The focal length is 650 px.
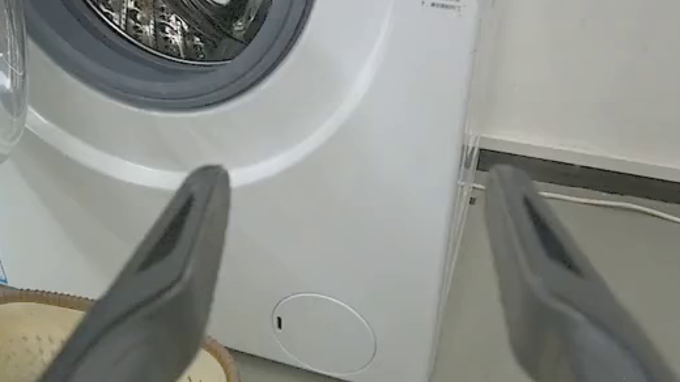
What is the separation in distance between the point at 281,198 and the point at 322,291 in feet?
0.356

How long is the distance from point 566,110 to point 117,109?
707mm

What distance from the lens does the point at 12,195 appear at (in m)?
0.706

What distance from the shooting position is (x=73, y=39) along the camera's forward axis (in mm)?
613

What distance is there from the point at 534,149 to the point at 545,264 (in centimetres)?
102.9

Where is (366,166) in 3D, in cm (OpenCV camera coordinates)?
(2.2, -2.2, 54.5)

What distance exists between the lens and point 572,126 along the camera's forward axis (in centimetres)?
103.3

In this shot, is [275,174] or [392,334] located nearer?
[275,174]

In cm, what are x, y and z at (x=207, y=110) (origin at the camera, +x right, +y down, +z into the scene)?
(-12.4, -7.6, 59.0)

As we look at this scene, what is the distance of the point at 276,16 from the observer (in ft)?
1.687

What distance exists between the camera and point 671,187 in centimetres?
103.3

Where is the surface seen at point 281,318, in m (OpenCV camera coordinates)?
(-0.061, 0.130, 0.676)

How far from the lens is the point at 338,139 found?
53.9cm

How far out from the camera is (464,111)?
0.495 m

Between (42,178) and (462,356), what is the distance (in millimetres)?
516

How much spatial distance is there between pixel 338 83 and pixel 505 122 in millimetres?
598

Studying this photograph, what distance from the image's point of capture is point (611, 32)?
0.940 m

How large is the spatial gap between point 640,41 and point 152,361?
100.3cm

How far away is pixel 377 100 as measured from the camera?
1.672ft
